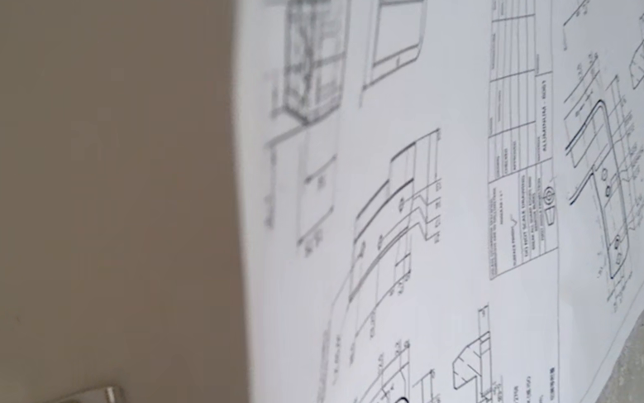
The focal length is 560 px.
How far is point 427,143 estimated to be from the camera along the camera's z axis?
15.6 centimetres

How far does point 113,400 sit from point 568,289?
179 millimetres

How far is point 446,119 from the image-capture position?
162 millimetres

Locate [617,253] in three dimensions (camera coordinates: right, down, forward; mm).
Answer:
(125, 24, 252)

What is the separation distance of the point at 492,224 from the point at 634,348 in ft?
0.497

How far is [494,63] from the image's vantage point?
0.177 meters

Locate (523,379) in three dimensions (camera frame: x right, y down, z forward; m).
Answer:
(0.072, 0.062, 0.203)

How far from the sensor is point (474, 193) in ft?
0.570

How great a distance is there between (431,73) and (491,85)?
29 millimetres

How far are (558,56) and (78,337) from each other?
0.570ft

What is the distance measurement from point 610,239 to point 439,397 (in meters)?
0.120

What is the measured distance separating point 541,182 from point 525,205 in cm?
1.2

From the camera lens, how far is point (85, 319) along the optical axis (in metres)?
0.101

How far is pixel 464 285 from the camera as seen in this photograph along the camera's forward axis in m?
0.173

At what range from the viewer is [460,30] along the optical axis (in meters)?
0.164

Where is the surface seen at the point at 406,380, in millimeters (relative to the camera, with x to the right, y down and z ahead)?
(23, 49, 156)

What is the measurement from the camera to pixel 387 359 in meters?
0.150

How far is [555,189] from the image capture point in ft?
0.683
